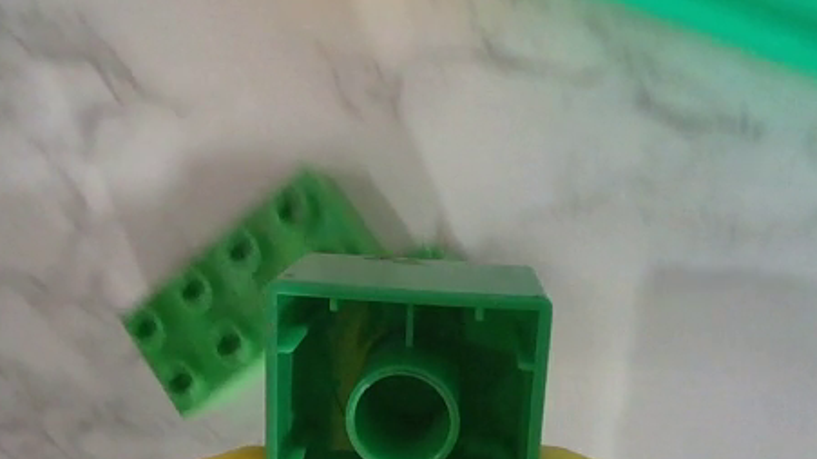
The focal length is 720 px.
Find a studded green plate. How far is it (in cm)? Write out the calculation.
Location: (245, 289)
Endpoints: (155, 371), (351, 204)
Span in pixels = sqrt((351 - 155)**2 + (371 - 204)**2) = 257 px
True span ~ 6.5 cm
Distance = focal length * true span / span in pixels = 720 * 6.5 / 257 = 18.2 cm
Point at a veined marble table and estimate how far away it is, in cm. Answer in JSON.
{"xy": [756, 244], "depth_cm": 16.7}
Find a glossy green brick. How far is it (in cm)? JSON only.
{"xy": [408, 371], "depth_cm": 7.8}
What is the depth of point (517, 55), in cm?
18.1
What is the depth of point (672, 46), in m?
0.17
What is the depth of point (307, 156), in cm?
19.3
